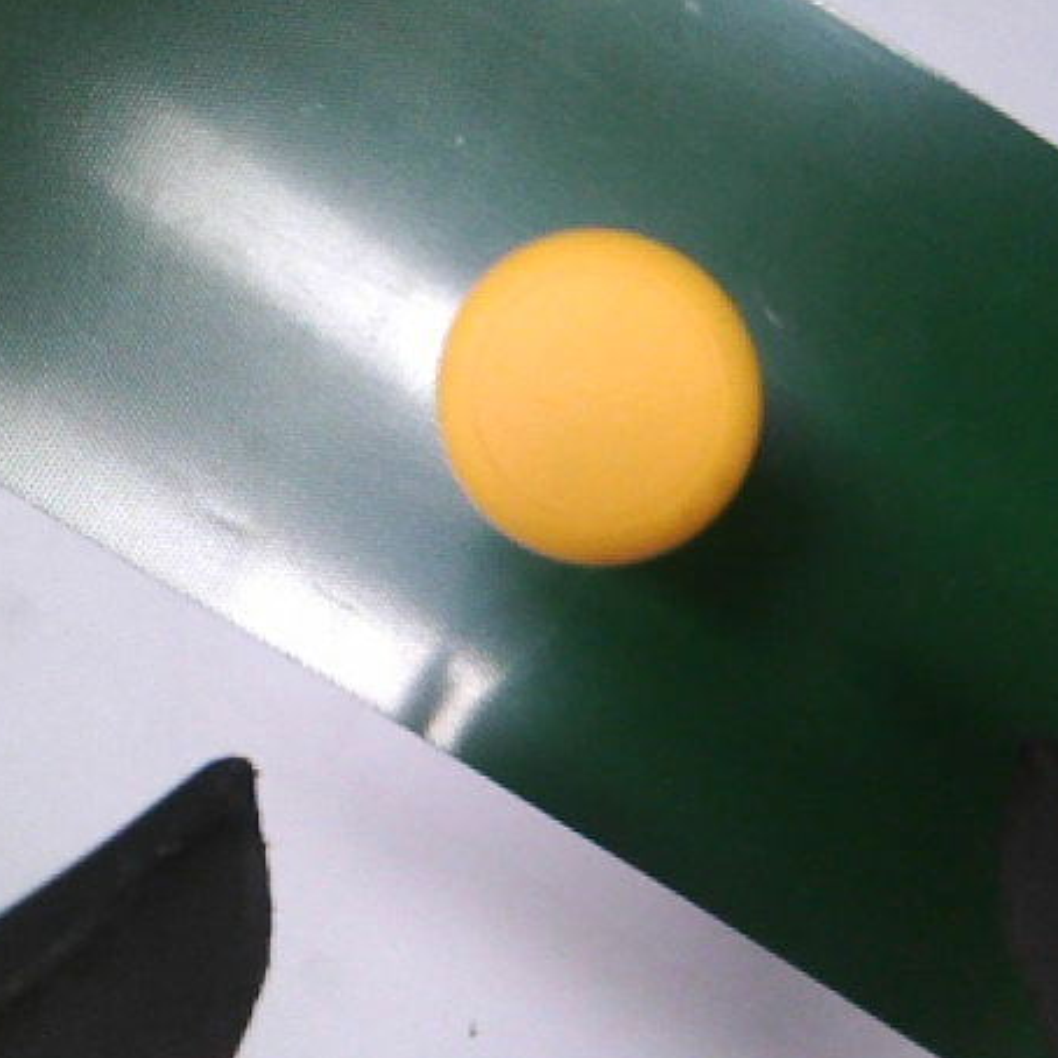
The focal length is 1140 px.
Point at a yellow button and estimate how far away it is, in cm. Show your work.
Position in the image: (600, 390)
Opposite edges: (600, 229), (600, 565)
Size in pixels = 565 − 229 = 336 px
Real size ≈ 2.2 cm
Depth = focal length × real size / size in pixels = 1140 × 2.2 / 336 = 7.5 cm
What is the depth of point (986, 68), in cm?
26.9
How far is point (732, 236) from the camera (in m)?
0.204
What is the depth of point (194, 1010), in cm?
9.8
